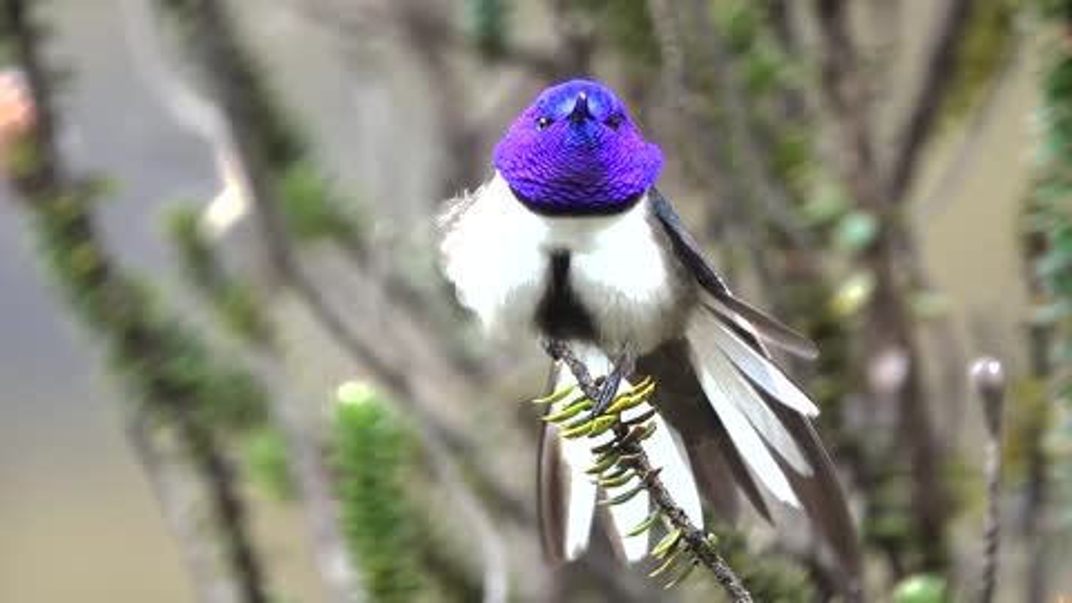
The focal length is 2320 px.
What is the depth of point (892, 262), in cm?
59.5
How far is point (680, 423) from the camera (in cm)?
39.7
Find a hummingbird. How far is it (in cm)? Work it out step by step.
Location: (633, 324)
Edge pixels: (508, 132), (847, 570)
Apparent size = √((847 - 508)² + (570 - 132)²) = 554 px
Actual size ≈ 9.4 cm
Distance from the camera = focal length · actual size / apparent size = 2320 · 9.4 / 554 = 39.4 cm
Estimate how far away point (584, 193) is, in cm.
36.6
